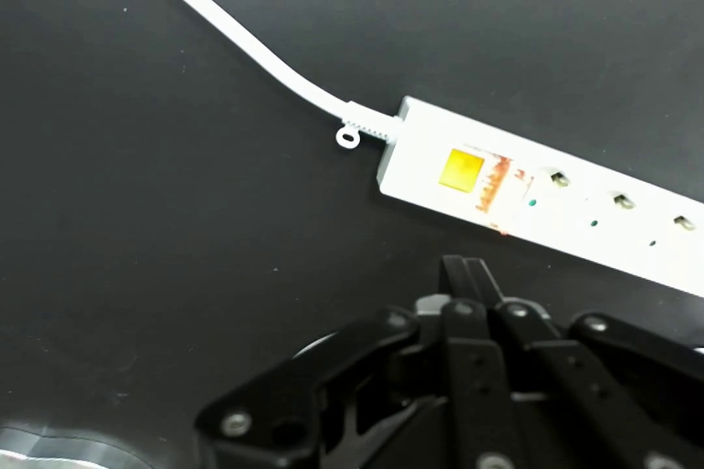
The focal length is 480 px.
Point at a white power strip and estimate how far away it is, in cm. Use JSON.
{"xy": [467, 170], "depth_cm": 26.3}
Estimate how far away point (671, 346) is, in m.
0.11
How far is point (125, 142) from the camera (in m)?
0.28
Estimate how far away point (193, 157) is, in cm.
28.7
